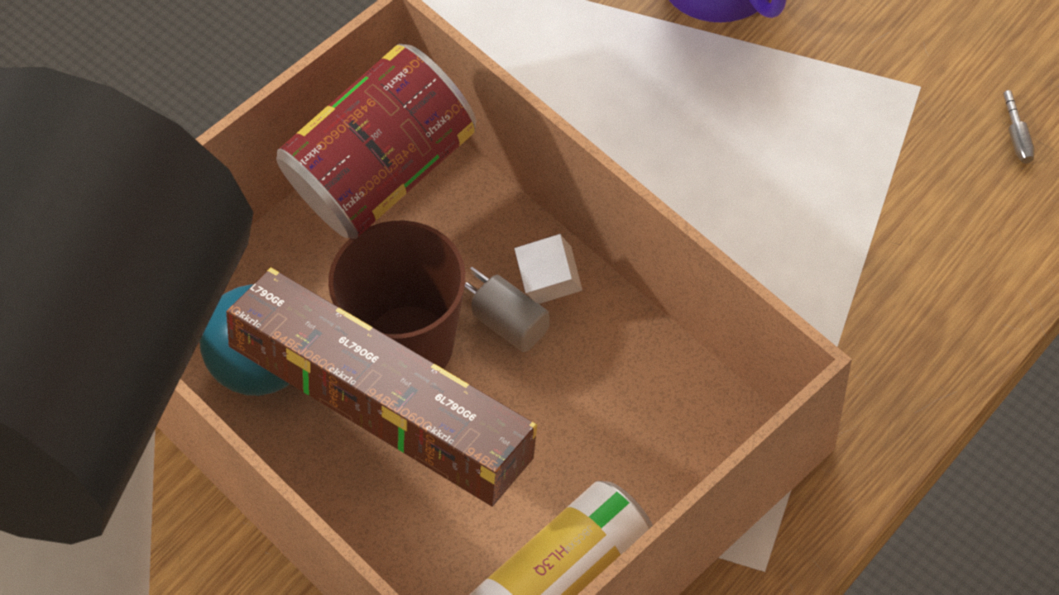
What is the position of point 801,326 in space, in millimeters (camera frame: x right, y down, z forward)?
(163, 17, 1355)

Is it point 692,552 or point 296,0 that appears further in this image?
point 296,0

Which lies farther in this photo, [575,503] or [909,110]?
[909,110]

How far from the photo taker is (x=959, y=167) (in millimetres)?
1551

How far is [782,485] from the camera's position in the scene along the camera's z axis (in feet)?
4.628

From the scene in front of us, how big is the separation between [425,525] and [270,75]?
55.99 inches

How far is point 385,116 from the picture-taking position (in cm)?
139.5

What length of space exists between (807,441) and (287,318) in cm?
32.7

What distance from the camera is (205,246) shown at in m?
0.728

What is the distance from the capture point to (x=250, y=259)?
1.529m

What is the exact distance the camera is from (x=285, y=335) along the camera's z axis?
4.496 ft

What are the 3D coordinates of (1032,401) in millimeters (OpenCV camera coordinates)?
(556, 115, 2504)

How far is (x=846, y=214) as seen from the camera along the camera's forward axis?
1535 millimetres

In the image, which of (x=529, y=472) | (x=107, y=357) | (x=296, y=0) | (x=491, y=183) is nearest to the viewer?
(x=107, y=357)

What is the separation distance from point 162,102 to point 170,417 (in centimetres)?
138.4

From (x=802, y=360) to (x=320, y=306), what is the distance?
0.972 ft

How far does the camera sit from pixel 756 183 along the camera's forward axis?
1.550m

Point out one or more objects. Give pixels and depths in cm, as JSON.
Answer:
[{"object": "cube", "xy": [548, 268], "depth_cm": 145.2}, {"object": "box", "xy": [381, 386], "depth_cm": 135.1}]
